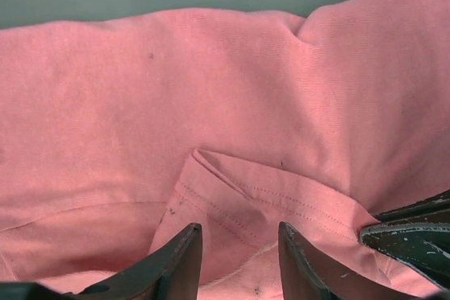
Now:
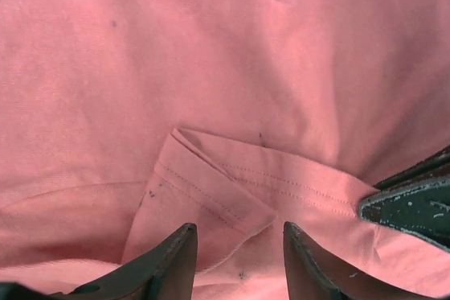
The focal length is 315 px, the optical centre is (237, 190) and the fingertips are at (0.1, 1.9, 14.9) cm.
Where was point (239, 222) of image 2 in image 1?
[254, 239]
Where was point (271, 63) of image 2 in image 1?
[295, 98]
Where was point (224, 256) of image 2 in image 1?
[236, 267]
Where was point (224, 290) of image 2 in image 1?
out of view
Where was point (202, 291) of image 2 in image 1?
out of view
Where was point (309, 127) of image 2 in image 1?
[329, 158]
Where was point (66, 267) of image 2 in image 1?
[89, 278]
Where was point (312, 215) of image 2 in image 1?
[321, 236]
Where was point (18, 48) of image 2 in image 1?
[63, 76]
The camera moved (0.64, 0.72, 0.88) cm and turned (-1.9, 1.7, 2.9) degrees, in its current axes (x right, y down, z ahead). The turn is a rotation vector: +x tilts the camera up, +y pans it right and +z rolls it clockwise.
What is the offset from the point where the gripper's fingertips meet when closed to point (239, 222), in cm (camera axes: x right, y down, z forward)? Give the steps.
In image 1: (254, 239)
Lens distortion: small
Corrected for the turn = (254, 239) rotated by (1.9, -1.7, -2.9) degrees = (247, 228)
Disparity in x = 247 − 239 = 8 px, too small to triangulate
Estimated depth ≈ 16.6 cm
Right of the camera = (x − centre x) × depth / focal length = (239 − 237) × 16.6 / 315 = 0.1 cm
Down from the camera = (y − centre y) × depth / focal length = (222 − 190) × 16.6 / 315 = 1.7 cm
From the fingertips = (right, down, depth) − fingertips = (0.1, 1.7, 16.6) − (0.1, 1.9, 14.9) = (0.0, -0.2, 1.7) cm
Between the fingers? maybe
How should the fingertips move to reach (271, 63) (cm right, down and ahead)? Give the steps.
In image 1: (295, 98)
Lens distortion: small
Corrected for the turn = (295, 98) rotated by (1.9, -1.7, -2.9) degrees = (281, 84)
Disparity in y = 84 − 63 = 21 px
Pixels from centre = 84 − 190 = -106 px
Depth = (focal length × move down − pixels from centre × move ahead) / disparity = (315 × 0.72 − (-106) × 0.88) / 21 = (226.8 − (-93.28)) / 21 = 320.08 / 21 = 15.2 cm
Right of the camera = (x − centre x) × depth / focal length = (271 − 237) × 15.2 / 315 = 1.6 cm
Down from the camera = (y − centre y) × depth / focal length = (63 − 190) × 15.2 / 315 = -6.1 cm
From the fingertips = (right, down, depth) − fingertips = (1.6, -6.1, 15.2) − (0.1, 1.9, 14.9) = (1.5, -8.0, 0.3) cm
Between the fingers? no
